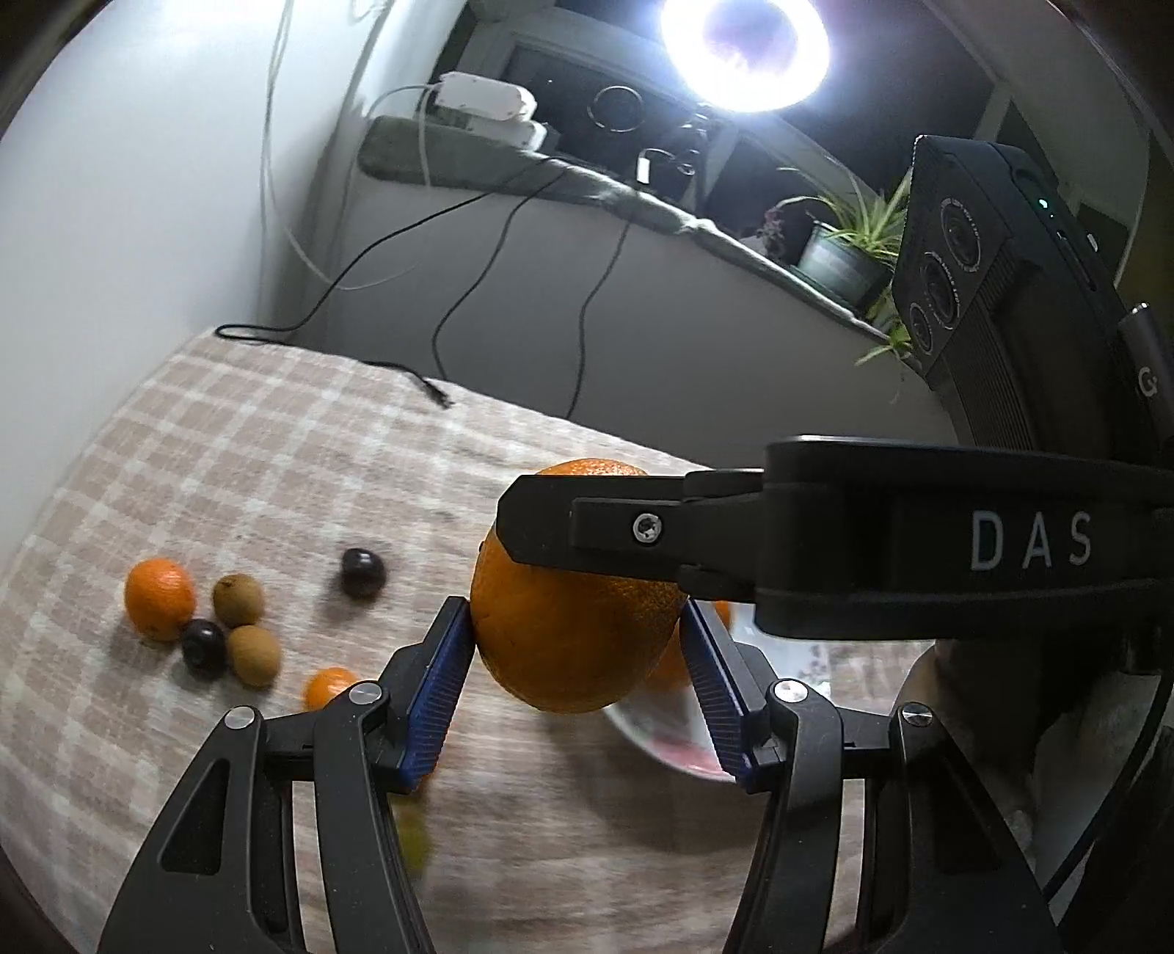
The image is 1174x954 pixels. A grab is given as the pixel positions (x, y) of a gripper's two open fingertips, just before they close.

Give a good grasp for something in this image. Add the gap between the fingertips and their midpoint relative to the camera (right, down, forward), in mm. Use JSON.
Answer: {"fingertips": [[362, 543], [365, 611]], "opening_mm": 40, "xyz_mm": [-106, 42, 201]}

